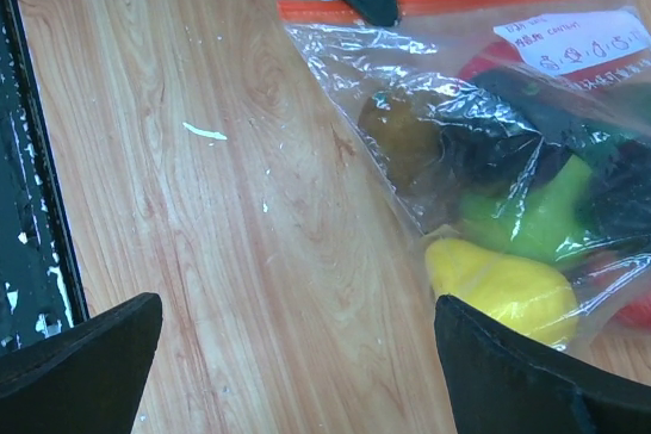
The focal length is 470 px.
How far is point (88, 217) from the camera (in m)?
0.327
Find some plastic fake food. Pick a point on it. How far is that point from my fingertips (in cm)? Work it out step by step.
Where the fingertips would meet: pixel (295, 307), depth ≈ 14.9 cm
Plastic fake food: pixel (509, 291), depth ≈ 23.2 cm
Forward = object depth - fingertip depth = 23.2 - 14.9 = 8.3 cm
Right of the fingertips ≈ 10.4 cm
Down from the fingertips ≈ 0.3 cm
Straight-line distance = sqrt(forward^2 + right^2 + down^2) = sqrt(8.3^2 + 10.4^2 + 0.3^2) = 13.3 cm
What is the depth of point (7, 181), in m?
0.331
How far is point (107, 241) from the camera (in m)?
0.325
